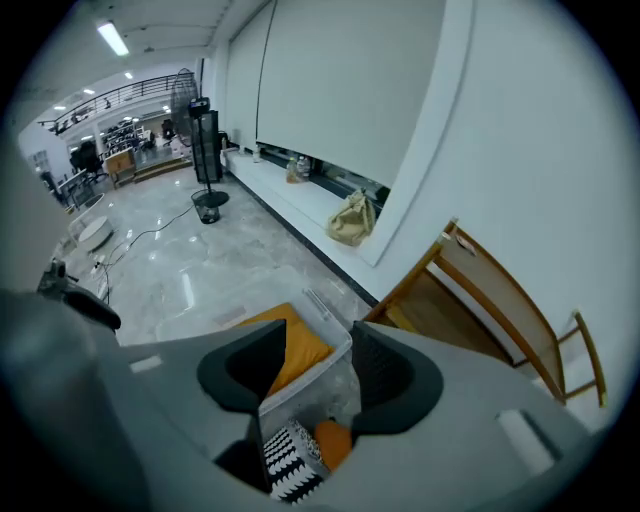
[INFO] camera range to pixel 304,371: 46.5 centimetres
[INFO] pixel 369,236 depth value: 72.8 centimetres
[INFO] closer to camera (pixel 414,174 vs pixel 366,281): pixel 414,174
